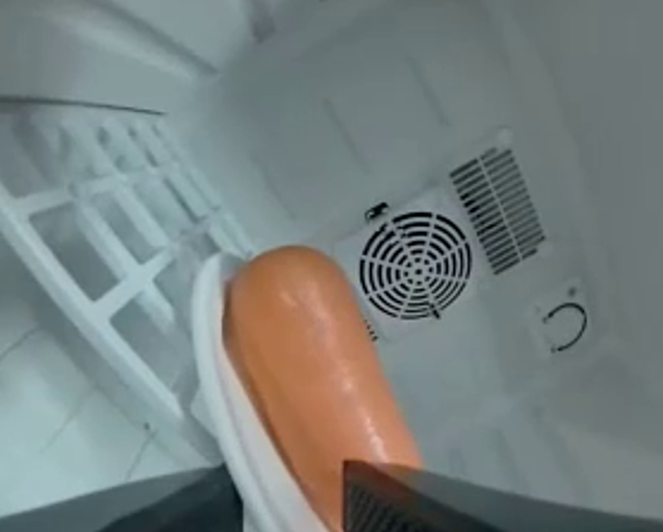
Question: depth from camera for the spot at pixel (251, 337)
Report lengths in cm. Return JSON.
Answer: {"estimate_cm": 11.3}

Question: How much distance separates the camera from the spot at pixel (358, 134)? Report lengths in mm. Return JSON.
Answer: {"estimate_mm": 235}

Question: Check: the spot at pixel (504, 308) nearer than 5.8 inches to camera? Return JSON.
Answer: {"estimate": false}

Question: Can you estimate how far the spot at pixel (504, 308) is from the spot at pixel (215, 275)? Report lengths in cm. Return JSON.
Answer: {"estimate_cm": 24.1}

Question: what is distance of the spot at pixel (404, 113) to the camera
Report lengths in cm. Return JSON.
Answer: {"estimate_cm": 23.1}

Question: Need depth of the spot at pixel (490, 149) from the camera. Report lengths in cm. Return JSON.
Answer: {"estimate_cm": 24.0}

